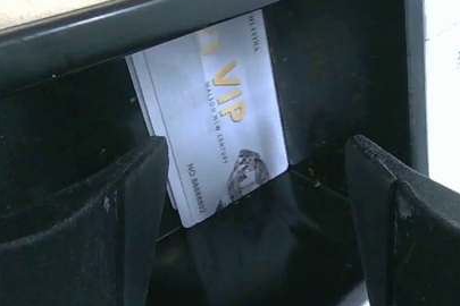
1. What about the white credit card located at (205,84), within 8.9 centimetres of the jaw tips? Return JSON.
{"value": true}
